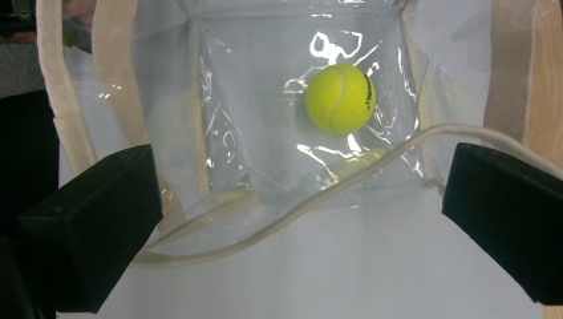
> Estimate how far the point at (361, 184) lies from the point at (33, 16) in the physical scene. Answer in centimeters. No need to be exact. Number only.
31
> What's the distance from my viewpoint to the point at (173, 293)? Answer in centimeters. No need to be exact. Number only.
29
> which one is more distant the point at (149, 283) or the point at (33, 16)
point at (149, 283)
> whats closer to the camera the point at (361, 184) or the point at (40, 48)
point at (40, 48)
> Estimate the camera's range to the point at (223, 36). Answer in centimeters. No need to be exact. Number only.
33
